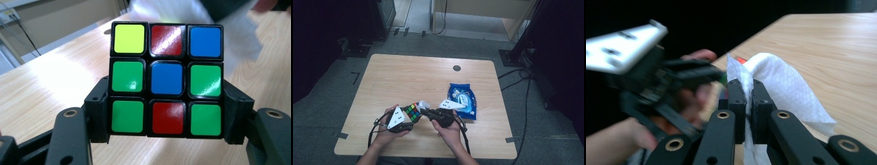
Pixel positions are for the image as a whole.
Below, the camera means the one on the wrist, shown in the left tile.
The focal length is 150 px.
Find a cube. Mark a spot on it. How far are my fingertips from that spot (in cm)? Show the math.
Where the fingertips would meet: at (158, 85), depth ≈ 11.2 cm
Cube: at (166, 78), depth ≈ 8.1 cm
Ahead = object depth − fingertip depth = 8.1 − 11.2 = -3.1 cm
Right of the fingertips ≈ 0.2 cm
Down from the fingertips ≈ -0.4 cm
Distance = √(ahead² + right² + down²) = √((-3.1)² + 0.2² + (-0.4)²) = 3.1 cm
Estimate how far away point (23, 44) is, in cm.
124.3
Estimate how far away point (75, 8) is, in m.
1.476
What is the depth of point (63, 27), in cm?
144.7
